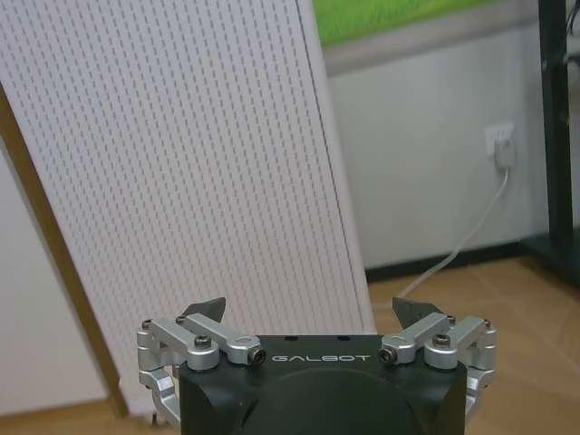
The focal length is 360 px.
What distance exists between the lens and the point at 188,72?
583 mm

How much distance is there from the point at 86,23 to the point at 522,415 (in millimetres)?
1003

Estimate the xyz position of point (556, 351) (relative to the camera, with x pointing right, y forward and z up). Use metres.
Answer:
(0.575, 0.761, -0.277)

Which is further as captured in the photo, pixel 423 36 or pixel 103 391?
pixel 423 36

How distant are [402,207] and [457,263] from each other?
0.265 metres

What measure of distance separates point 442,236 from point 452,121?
14.34 inches

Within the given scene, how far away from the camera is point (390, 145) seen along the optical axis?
3.647ft

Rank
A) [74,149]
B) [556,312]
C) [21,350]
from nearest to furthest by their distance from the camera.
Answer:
[74,149]
[21,350]
[556,312]

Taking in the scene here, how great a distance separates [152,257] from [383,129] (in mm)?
781

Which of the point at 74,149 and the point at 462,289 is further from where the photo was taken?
the point at 462,289

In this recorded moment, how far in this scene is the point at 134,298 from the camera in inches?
27.58

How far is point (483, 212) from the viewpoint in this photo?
1143 millimetres

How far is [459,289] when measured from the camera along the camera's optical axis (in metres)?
1.070

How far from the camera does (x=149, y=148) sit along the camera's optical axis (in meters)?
0.620

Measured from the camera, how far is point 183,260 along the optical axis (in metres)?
0.673

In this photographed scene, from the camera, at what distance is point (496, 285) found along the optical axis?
1051 mm

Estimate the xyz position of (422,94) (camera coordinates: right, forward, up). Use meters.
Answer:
(0.398, 1.063, 0.384)

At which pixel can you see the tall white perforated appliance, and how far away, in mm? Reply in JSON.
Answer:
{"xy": [182, 181], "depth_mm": 632}
